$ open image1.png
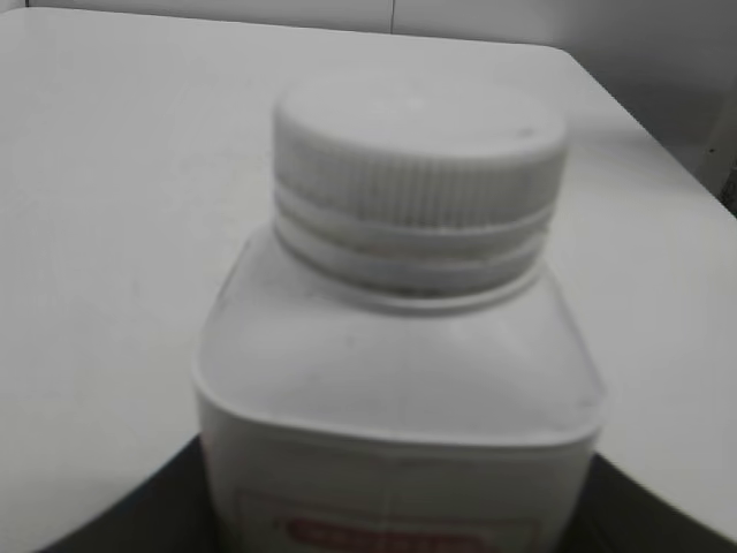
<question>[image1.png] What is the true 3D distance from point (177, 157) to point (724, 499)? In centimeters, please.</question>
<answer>Measured in 3D, the distance from point (177, 157) to point (724, 499) is 28.3 cm.</answer>
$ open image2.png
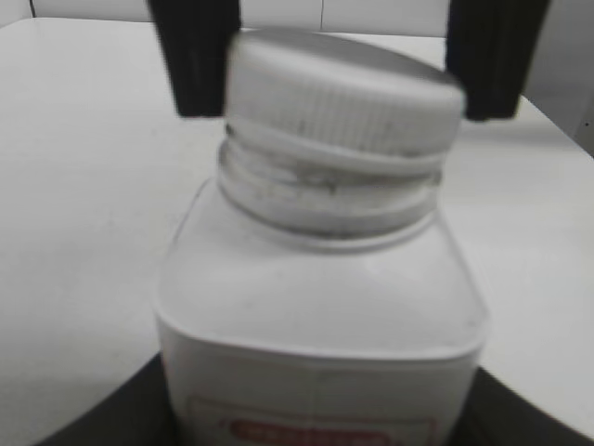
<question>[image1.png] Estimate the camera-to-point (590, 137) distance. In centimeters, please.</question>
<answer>Looking through the camera, point (590, 137) is about 37.8 cm away.</answer>
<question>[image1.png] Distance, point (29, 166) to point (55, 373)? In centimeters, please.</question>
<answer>A string stretched from point (29, 166) to point (55, 373) would measure 15.6 cm.</answer>
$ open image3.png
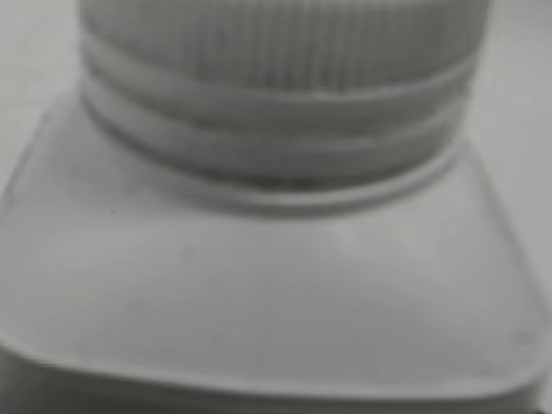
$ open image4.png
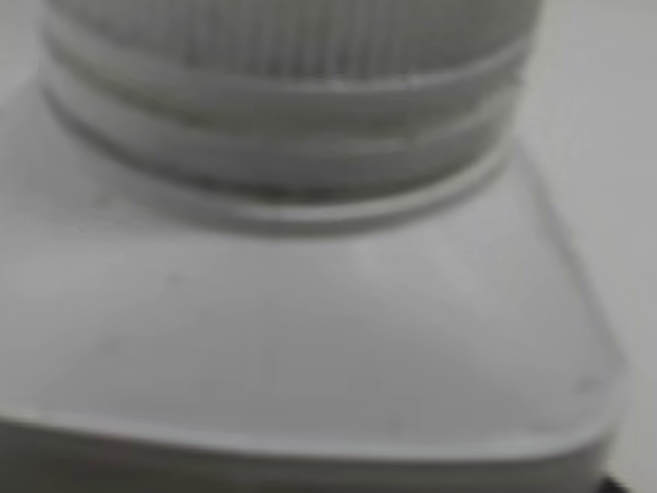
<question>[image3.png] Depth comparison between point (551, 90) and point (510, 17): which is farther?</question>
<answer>When point (551, 90) and point (510, 17) are compared by camera distance, the farther is point (510, 17).</answer>
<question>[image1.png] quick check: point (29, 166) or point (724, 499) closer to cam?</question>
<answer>In the comparison between point (29, 166) and point (724, 499), the closer to the camera is point (724, 499).</answer>
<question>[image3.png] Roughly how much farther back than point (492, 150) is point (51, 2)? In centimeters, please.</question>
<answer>The extra depth of point (51, 2) over point (492, 150) is 5.0 cm.</answer>
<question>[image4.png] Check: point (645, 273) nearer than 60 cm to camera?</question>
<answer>yes</answer>
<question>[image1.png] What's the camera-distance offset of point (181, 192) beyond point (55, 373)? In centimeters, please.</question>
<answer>Along the optical axis, point (181, 192) is offset behind point (55, 373) by 10.1 cm.</answer>
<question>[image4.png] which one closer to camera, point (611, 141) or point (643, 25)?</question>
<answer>Of point (643, 25) and point (611, 141), the one nearer the lens is point (611, 141).</answer>
